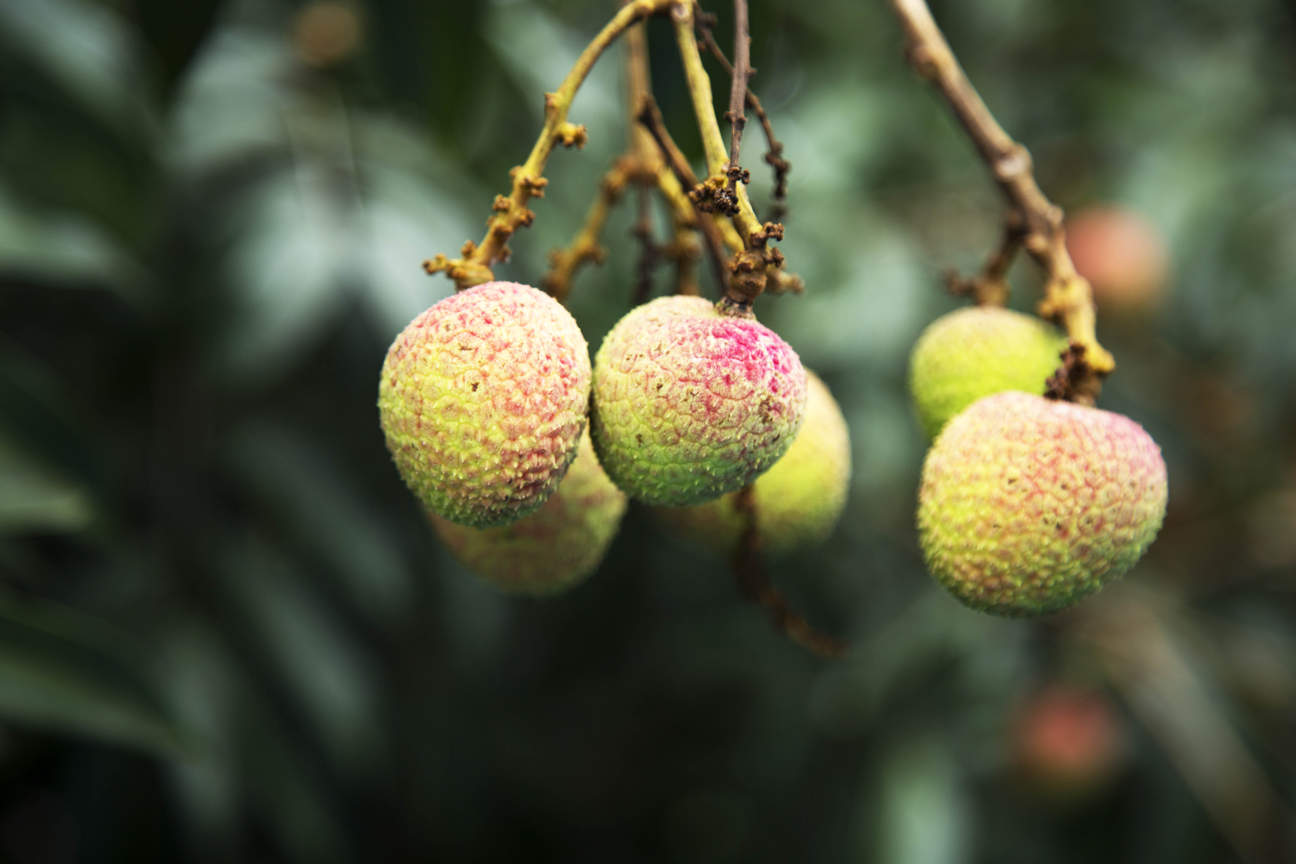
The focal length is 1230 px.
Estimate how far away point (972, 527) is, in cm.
14.0
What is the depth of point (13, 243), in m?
0.191
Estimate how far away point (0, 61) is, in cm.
19.9
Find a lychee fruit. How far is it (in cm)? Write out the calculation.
Location: (1037, 503)
Endpoints: (920, 536), (1164, 466)
Span in pixels = √((1164 - 920)² + (536 - 466)²) = 254 px
Actual span ≈ 2.9 cm
Depth = focal length · actual span / span in pixels = 1230 · 2.9 / 254 = 14.0 cm
